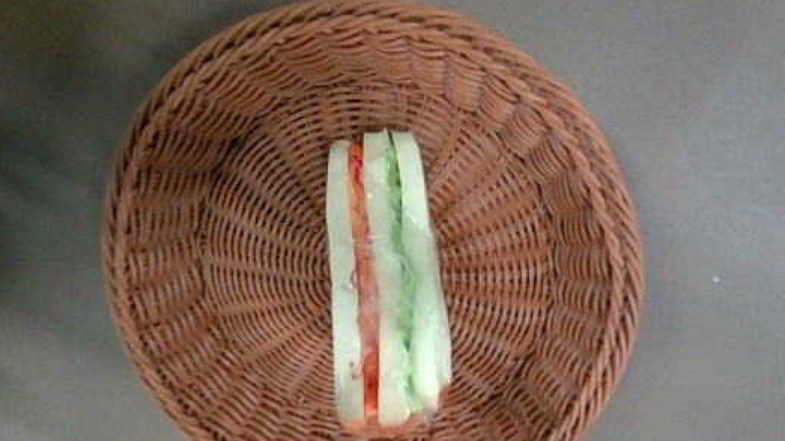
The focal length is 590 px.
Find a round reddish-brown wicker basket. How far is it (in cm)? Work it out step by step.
Position in the image: (205, 188)
Endpoints: (103, 258), (641, 258)
Span in pixels = 641 - 103 = 538 px
Actual span: about 28.8 cm
Distance = focal length * actual span / span in pixels = 590 * 28.8 / 538 = 31.6 cm
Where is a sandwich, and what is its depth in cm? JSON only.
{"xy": [387, 285], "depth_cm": 26.6}
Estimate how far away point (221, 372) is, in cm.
37.5
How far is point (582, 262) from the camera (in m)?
0.308
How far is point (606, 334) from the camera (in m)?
0.295
